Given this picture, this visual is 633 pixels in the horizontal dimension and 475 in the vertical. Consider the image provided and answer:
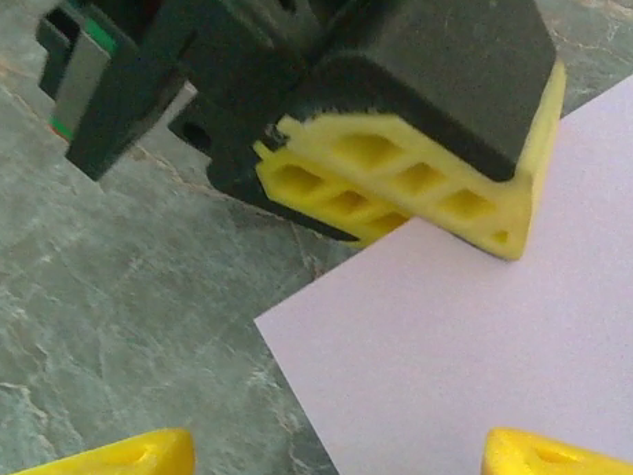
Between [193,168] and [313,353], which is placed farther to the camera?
[193,168]

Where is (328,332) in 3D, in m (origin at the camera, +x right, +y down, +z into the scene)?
(0.003, 0.020, 0.113)

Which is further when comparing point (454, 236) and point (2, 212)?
point (2, 212)

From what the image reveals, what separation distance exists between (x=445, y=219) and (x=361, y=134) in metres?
0.028

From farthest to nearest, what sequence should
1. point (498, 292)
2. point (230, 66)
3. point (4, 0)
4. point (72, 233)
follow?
point (4, 0)
point (72, 233)
point (498, 292)
point (230, 66)

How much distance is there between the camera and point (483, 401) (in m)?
0.116

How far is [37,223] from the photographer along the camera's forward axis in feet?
0.548

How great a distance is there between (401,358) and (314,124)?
5.5 cm

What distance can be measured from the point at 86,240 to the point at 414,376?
0.108m

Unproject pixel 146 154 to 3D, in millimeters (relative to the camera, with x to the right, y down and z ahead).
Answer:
(-56, -27, 180)

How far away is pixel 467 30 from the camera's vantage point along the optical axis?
86 mm

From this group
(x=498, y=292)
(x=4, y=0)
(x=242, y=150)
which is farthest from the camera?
(x=4, y=0)

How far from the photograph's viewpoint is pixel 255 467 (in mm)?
133

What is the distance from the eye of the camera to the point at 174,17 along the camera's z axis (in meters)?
0.076

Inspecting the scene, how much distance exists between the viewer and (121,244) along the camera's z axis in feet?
0.538

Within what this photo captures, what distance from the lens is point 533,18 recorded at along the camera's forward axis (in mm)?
100

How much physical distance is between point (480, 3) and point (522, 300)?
2.61 inches

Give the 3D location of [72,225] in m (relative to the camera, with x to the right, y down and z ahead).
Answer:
(-0.074, -0.004, 0.167)

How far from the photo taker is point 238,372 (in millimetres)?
145

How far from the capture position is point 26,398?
141 millimetres

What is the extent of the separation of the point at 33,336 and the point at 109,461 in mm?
86

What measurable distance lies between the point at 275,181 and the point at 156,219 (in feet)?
0.239

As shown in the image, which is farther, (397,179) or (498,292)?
(498,292)
